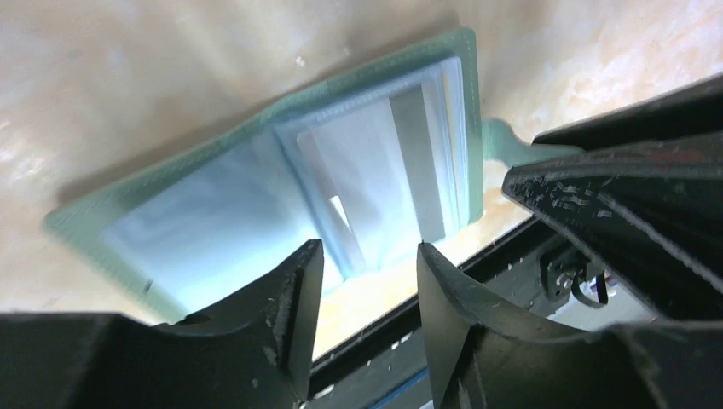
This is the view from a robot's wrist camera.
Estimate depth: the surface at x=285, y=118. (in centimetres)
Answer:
Approximately 13.4 centimetres.
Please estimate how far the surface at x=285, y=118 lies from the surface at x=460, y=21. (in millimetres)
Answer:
Approximately 79 millimetres.
